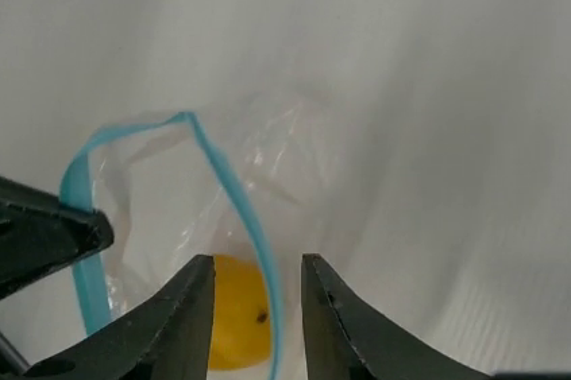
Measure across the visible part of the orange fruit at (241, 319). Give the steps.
True span ≈ 6.4 cm
Endpoints: (239, 370), (245, 261)
Span in pixels = √((245 - 239)² + (370 - 261)²) = 109 px
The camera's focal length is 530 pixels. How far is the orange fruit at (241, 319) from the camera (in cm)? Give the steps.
Distance from the camera = focal length × true span / span in pixels = 530 × 6.4 / 109 = 31.1 cm
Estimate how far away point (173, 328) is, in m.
0.091
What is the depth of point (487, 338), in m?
0.265
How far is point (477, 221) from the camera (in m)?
0.274
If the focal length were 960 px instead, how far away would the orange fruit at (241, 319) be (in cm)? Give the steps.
Distance from the camera = focal length × true span / span in pixels = 960 × 6.4 / 109 = 56.4 cm
